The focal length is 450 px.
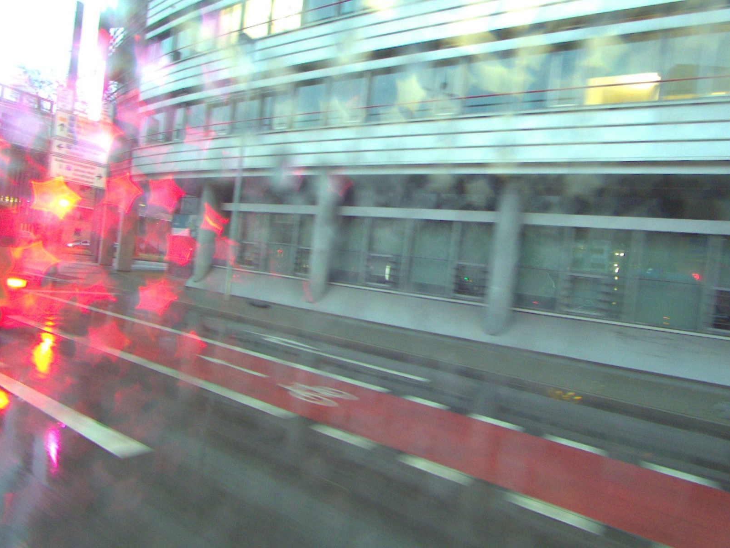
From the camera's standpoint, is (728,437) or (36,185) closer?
(728,437)

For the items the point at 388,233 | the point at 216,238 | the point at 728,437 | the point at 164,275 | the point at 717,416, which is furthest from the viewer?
the point at 164,275

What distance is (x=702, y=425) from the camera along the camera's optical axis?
691cm

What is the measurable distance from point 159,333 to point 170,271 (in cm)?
1508

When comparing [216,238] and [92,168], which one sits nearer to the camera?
[216,238]

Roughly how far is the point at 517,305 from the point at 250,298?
9070 millimetres

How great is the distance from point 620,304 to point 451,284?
14.0ft

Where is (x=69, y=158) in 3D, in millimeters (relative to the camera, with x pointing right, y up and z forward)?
(-12964, 4879, 20134)

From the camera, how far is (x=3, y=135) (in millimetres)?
18631

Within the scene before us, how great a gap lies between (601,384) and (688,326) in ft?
11.0

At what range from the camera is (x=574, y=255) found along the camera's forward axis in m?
11.6

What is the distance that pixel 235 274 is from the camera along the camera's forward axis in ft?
57.3

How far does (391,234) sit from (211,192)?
8.00 meters

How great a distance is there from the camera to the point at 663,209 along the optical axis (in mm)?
10544

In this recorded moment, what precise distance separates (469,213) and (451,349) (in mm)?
3953

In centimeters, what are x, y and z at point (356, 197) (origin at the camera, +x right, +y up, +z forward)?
(-27, 242, 1497)

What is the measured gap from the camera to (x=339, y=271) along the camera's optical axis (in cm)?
1513

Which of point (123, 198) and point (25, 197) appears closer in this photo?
point (25, 197)

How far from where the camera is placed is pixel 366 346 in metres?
10.4

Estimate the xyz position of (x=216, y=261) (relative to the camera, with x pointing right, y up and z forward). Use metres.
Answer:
(-6.15, 0.49, 18.72)

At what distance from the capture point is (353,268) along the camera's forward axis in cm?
1504

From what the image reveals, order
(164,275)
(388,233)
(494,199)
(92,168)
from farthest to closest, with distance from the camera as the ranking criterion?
(164,275), (92,168), (388,233), (494,199)

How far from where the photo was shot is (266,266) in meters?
17.0
